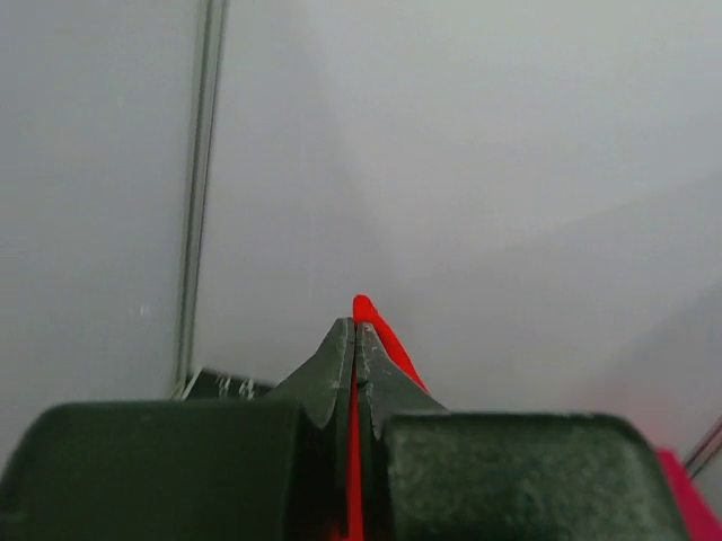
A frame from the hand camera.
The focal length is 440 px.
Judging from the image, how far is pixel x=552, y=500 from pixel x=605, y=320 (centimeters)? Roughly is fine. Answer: Best guess: 97 centimeters.
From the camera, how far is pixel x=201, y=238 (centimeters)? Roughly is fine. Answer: About 81 centimeters from the camera.
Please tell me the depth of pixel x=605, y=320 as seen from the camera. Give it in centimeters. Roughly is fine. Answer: Roughly 87 centimeters from the viewpoint.
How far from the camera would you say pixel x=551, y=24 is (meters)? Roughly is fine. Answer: 0.64 meters or so.
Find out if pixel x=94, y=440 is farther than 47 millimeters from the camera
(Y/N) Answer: N
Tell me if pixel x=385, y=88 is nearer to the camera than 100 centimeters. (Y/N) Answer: Y
